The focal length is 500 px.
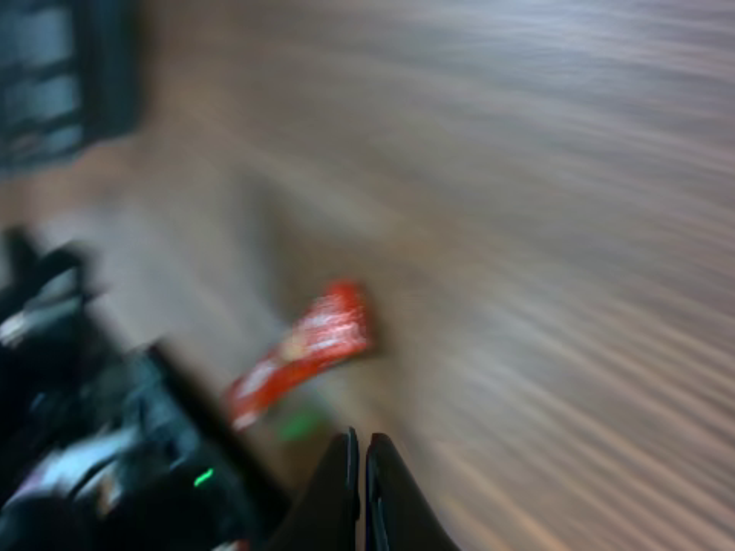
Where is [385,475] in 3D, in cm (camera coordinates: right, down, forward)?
(0.3, 2.9, 7.3)

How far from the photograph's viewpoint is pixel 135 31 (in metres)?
0.32

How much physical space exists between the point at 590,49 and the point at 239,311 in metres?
0.24

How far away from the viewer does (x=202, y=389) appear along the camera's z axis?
1.273 ft

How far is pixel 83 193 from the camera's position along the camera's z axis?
48.0cm

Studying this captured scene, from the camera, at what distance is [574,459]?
0.553ft

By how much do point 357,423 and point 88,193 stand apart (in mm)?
372

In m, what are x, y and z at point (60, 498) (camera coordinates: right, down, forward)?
(-0.177, 0.129, 0.282)

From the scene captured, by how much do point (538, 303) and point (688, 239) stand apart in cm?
4.8

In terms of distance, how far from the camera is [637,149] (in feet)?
0.43

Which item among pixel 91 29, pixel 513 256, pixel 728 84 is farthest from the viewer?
pixel 91 29

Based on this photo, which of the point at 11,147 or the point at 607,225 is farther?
the point at 11,147

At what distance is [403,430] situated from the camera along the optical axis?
229 millimetres

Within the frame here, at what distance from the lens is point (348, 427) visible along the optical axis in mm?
259

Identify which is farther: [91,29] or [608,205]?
[91,29]

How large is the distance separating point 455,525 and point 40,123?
1.056ft

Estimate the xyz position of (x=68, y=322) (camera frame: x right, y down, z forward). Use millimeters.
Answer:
(-155, 24, 254)

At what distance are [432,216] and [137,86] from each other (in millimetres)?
258

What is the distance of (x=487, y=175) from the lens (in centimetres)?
16.5

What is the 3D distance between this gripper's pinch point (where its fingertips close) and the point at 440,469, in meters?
0.14

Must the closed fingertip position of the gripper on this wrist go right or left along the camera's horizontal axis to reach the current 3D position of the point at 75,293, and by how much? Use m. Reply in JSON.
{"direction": "left", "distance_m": 0.149}

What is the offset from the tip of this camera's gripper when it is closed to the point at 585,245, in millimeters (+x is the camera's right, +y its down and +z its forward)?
(66, -43, 54)

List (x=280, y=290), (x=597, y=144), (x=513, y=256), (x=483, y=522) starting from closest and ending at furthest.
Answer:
(x=597, y=144) < (x=513, y=256) < (x=483, y=522) < (x=280, y=290)

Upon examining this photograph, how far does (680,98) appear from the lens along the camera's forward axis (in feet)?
0.40

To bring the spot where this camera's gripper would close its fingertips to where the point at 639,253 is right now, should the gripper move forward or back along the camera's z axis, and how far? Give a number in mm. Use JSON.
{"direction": "forward", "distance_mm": 43}

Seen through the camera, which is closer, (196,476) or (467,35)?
(467,35)

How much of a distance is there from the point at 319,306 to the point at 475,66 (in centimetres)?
12.8
